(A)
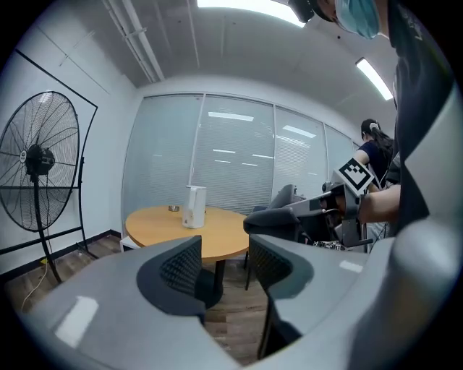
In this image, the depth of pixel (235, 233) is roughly 2 ft.
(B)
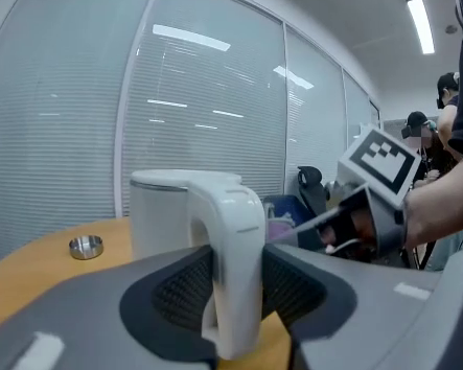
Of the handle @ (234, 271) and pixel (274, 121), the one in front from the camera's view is the handle @ (234, 271).
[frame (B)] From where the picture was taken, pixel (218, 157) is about 3 ft away.
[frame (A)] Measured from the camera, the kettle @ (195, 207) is 2 ft away.
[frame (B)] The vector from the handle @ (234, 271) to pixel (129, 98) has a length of 3 ft.
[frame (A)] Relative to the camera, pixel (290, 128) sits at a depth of 5 ft.
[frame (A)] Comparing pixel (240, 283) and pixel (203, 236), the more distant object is pixel (240, 283).
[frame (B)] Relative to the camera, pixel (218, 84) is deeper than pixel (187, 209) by 2 ft.
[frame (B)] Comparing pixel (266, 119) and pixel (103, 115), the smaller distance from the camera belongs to pixel (103, 115).
